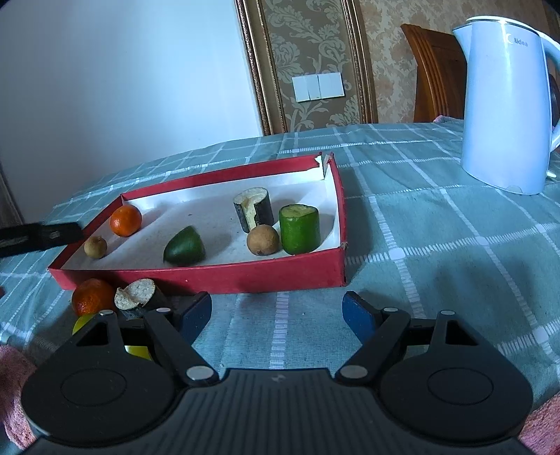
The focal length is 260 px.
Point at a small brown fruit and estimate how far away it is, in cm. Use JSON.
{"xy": [263, 239], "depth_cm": 21.3}
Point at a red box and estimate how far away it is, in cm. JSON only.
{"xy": [310, 179], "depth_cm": 32.7}
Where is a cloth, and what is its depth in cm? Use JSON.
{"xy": [434, 239], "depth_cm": 20.0}
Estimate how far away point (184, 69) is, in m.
0.754
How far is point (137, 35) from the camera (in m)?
0.641
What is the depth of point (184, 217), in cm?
31.4
